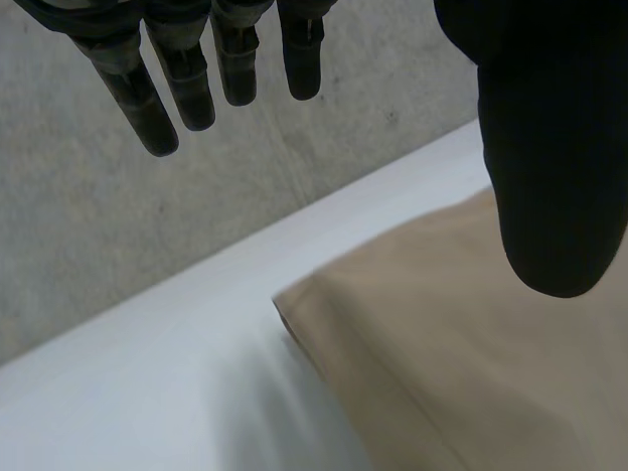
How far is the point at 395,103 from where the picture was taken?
27.76 inches

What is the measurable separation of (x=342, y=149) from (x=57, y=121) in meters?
0.424

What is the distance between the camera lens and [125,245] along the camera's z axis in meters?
0.588

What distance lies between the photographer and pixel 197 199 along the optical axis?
2.014 ft

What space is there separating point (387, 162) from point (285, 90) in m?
0.224

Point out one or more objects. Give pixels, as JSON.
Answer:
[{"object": "shorts", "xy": [464, 356]}]

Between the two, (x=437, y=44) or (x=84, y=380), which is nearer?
(x=84, y=380)

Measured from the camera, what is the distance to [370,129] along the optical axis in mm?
697

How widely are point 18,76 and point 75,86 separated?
0.209 ft

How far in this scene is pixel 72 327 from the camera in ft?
1.902

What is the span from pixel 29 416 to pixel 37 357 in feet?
0.485

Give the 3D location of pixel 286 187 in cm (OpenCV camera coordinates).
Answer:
(-4.6, -8.0, 66.2)

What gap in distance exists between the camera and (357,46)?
2.168 feet

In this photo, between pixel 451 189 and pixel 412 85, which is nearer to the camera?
pixel 451 189

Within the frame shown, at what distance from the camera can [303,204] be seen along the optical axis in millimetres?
676

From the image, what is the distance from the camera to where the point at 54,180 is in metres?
0.540

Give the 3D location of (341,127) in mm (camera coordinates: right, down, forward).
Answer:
(47, -185, 677)
